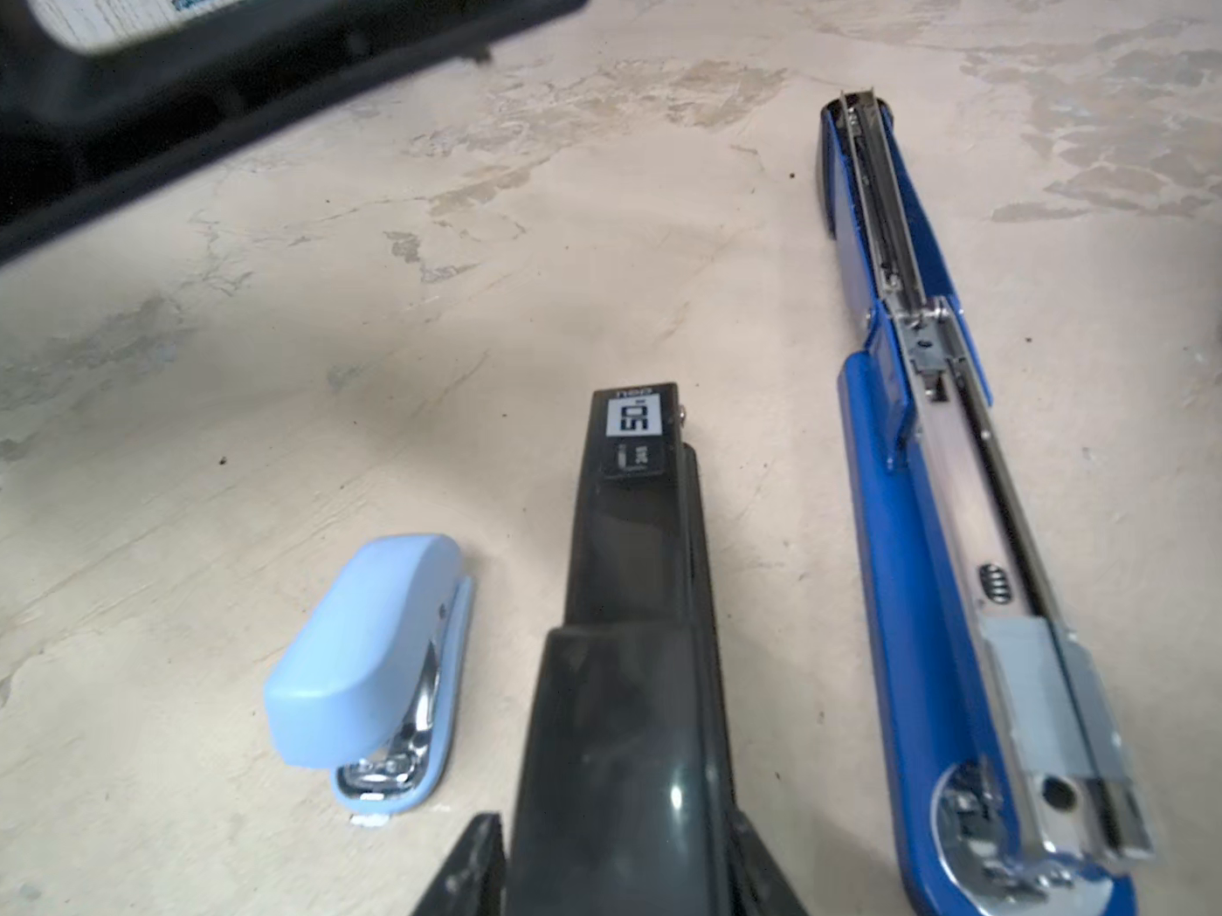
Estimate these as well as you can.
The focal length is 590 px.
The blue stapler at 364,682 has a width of 4.1 centimeters.
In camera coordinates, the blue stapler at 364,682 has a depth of 11.7 centimeters.
